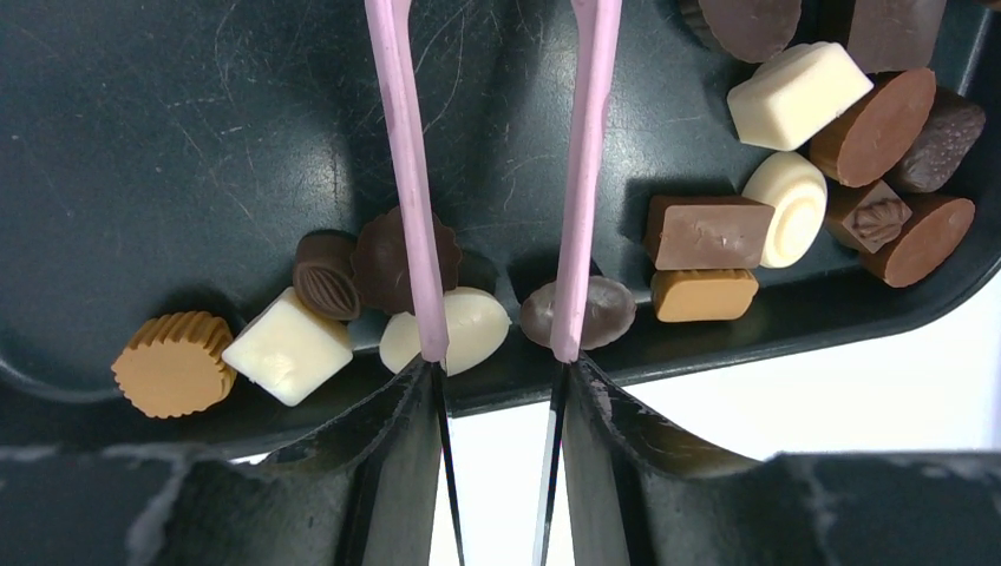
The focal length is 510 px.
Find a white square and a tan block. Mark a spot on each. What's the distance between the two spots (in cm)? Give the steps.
White square: at (289, 350), depth ≈ 14.6 cm
Tan block: at (707, 294), depth ≈ 16.2 cm
Offset in the image plane ≈ 12.7 cm
Depth offset = 16.2 − 14.6 = 1.6 cm
Total distance = √(offset in the image plane² + depth offset²) = √(12.7² + 1.6²) = 12.8 cm
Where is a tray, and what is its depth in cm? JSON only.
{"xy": [192, 129], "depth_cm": 13.1}
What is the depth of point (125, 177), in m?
0.133
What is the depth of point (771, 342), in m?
0.171
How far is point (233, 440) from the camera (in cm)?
15.1
